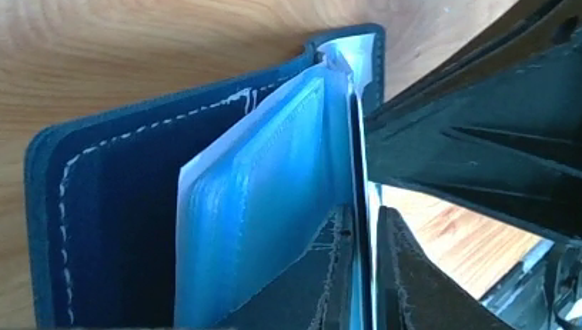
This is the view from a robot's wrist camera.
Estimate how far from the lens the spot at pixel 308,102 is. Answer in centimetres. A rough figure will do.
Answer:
about 13 cm
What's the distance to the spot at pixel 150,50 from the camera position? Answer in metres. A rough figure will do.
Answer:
about 0.14 m
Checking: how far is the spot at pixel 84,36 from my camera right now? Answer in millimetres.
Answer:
about 131 mm
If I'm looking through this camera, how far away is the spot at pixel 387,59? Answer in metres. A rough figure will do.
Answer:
about 0.22 m
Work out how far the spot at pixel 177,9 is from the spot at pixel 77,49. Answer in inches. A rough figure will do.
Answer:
about 1 in
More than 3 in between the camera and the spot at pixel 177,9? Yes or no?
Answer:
yes
